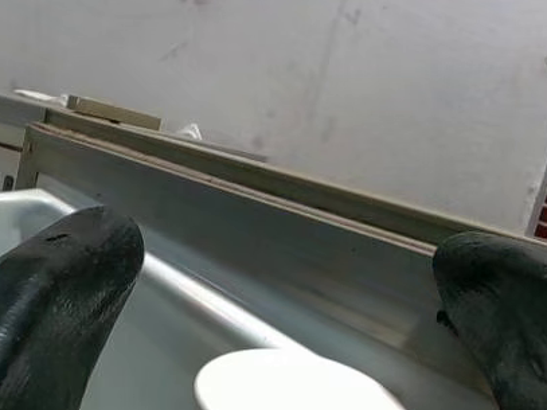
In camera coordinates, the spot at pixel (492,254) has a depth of 9.2 cm.
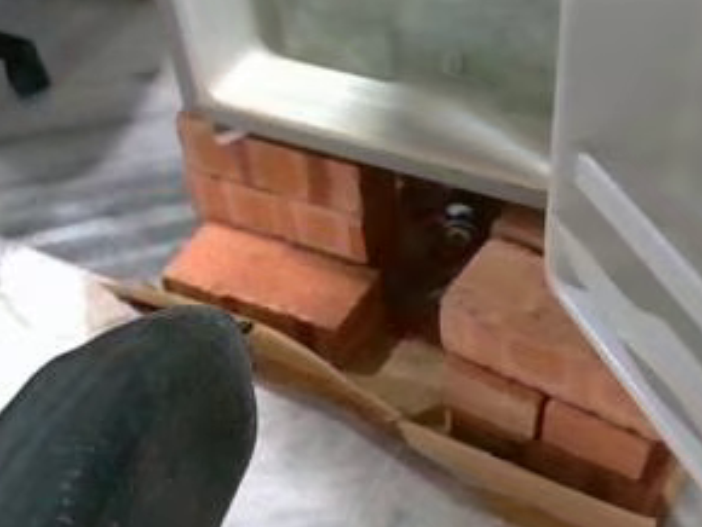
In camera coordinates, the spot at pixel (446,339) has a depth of 82.6 cm.
